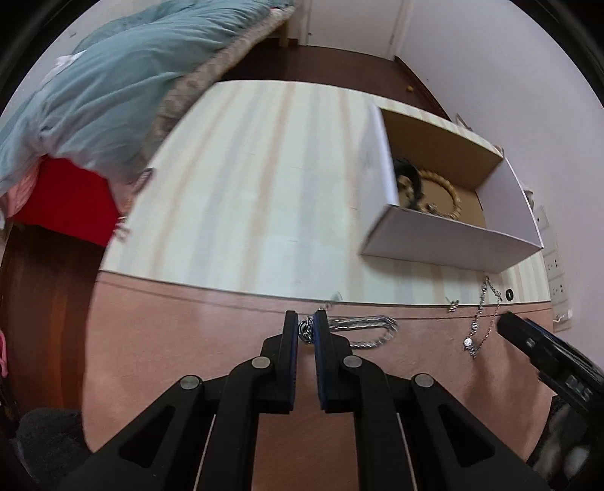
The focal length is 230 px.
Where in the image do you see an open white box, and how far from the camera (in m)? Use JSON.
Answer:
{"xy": [445, 241], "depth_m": 0.155}

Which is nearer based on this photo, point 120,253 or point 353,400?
point 353,400

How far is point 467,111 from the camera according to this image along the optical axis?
2.748 ft

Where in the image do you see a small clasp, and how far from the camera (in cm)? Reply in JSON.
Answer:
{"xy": [453, 304], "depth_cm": 18.0}

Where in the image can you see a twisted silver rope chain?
(364, 324)

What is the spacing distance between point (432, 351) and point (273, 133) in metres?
0.282

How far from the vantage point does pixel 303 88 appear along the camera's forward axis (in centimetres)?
29.9

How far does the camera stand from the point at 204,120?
0.253 meters

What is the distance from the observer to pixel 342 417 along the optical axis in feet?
0.458

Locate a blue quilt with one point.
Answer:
(112, 87)

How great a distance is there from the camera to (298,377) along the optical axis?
0.494 ft

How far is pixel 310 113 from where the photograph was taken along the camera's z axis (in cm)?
26.8

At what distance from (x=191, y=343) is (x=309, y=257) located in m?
0.116

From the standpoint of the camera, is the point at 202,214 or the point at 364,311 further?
the point at 202,214

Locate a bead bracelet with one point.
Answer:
[449,188]

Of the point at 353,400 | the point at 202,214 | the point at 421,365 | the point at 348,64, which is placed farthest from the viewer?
the point at 348,64

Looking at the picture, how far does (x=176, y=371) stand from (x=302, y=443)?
11.0 centimetres

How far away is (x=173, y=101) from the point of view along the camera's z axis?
309 mm

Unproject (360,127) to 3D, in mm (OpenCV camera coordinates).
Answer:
(75, -168, 265)

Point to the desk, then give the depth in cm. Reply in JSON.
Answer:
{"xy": [264, 181], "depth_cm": 21.5}

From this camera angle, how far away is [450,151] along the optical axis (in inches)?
7.87

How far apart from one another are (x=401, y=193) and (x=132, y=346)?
0.293m

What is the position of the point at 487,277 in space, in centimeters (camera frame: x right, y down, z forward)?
(20.2, 2.3, 19.5)
